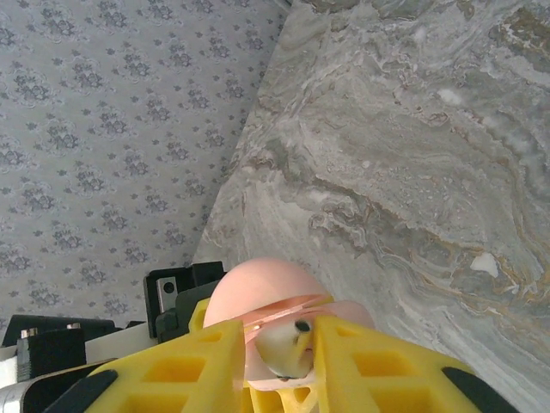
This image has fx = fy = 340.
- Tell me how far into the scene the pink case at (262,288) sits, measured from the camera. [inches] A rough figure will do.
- 4 inches
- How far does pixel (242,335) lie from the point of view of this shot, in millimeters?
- 89 millimeters
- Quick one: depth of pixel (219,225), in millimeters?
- 655 millimeters
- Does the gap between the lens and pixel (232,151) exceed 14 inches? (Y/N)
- Y
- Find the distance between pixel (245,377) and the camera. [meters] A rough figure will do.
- 0.09 meters
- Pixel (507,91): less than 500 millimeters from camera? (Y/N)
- Y
